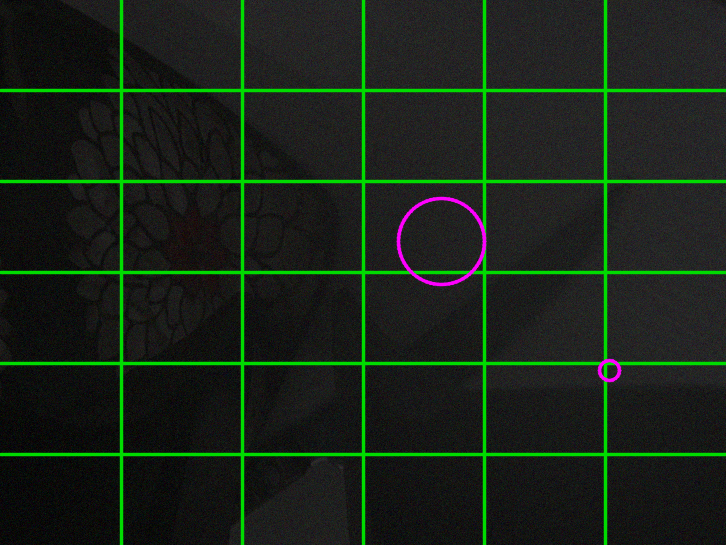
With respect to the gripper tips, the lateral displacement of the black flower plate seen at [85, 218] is 8.0 cm left.
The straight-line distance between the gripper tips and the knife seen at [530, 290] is 6.4 cm.
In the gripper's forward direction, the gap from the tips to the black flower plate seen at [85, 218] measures 4.9 cm.
